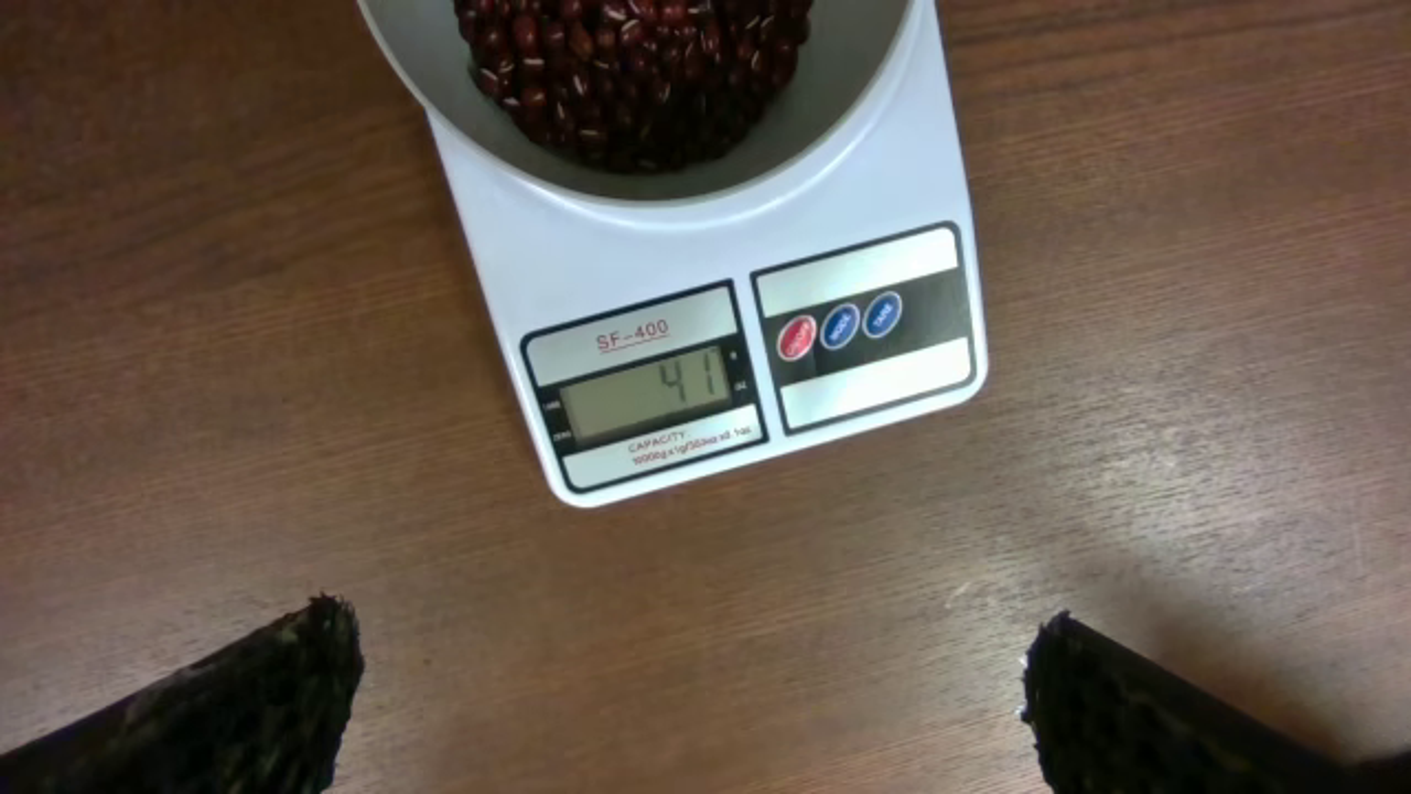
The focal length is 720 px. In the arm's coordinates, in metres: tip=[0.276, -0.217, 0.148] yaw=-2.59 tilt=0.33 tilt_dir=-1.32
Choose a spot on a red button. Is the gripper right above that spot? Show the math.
Red button: at (801, 331)
Going straight down, the gripper lands at: (661, 441)
Error right in the picture ≈ 0.044 m
Error up in the picture ≈ 0.036 m
Picture right, in the arm's axes = (cos(yaw), sin(yaw)) = (cos(-2.59), sin(-2.59)) = (-0.852, -0.524)
Picture up, in the arm's axes = (-sin(yaw), cos(yaw)) = (0.524, -0.852)
Move = error right * picture right + error up * picture up = 0.044 * (-0.852, -0.524) + 0.036 * (0.524, -0.852) = (-0.019, -0.054) m
New position = tip + move = (0.276, -0.217) + (-0.019, -0.054) = (0.257, -0.271) m
Distance to move = sqrt((-0.019)^2 + (-0.054)^2) = 0.057 m
Lined up (within 0.02 m)? 0.057 >= 0.02, so no
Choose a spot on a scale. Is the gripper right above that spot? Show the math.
Scale: at (741, 327)
Going straight down, the gripper lands at: (661, 441)
Error right in the picture ≈ 0.025 m
Error up in the picture ≈ 0.037 m
Picture right, in the arm's axes = (cos(yaw), sin(yaw)) = (cos(-2.59), sin(-2.59)) = (-0.852, -0.524)
Picture up, in the arm's axes = (-sin(yaw), cos(yaw)) = (0.524, -0.852)
Move = error right * picture right + error up * picture up = 0.025 * (-0.852, -0.524) + 0.037 * (0.524, -0.852) = (-0.002, -0.045) m
New position = tip + move = (0.276, -0.217) + (-0.002, -0.045) = (0.274, -0.262) m
Distance to move = sqrt((-0.002)^2 + (-0.045)^2) = 0.045 m
Lined up (within 0.02 m)? 0.045 >= 0.02, so no
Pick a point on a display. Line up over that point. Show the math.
Display: at (677, 387)
Going straight down, the gripper lands at: (661, 441)
Error right in the picture ≈ 0.005 m
Error up in the picture ≈ 0.018 m
Picture right, in the arm's axes = (cos(yaw), sin(yaw)) = (cos(-2.59), sin(-2.59)) = (-0.852, -0.524)
Picture up, in the arm's axes = (-sin(yaw), cos(yaw)) = (0.524, -0.852)
Move = error right * picture right + error up * picture up = 0.005 * (-0.852, -0.524) + 0.018 * (0.524, -0.852) = (0.005, -0.018) m
New position = tip + move = (0.276, -0.217) + (0.005, -0.018) = (0.281, -0.235) m
Distance to move = sqrt(0.005^2 + (-0.018)^2) = 0.019 m
Lined up before moving (within 0.02 m)? 0.019 < 0.02, so yes
